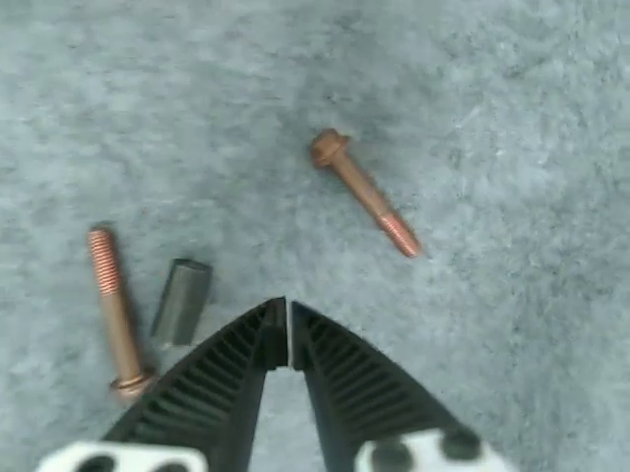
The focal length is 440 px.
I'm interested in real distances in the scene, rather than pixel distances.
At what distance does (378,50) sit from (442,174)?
0.067 m

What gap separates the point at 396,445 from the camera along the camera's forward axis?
71mm

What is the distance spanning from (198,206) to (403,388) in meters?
0.137

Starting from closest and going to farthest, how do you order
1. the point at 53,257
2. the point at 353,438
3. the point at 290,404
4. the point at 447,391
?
the point at 353,438 < the point at 53,257 < the point at 290,404 < the point at 447,391

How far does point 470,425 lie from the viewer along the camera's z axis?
0.817 feet

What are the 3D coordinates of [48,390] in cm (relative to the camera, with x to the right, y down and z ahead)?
(-11.5, 6.7, 19.2)

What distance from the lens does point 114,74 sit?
182 mm

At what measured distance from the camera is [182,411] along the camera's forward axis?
8.1 centimetres

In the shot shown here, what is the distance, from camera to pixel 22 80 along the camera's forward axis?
0.175 meters

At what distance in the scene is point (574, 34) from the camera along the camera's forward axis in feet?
0.756

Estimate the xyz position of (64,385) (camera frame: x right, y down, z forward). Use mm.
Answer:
(-108, 65, 194)

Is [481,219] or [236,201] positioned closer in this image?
[236,201]

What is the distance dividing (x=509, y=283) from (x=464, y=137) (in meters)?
0.084

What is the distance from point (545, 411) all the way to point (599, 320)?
6.2 cm

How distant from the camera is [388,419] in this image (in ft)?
0.259

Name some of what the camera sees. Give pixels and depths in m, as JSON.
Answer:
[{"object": "dark sleeve", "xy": [184, 300], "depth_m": 0.186}]

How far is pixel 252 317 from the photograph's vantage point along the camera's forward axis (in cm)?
11.7
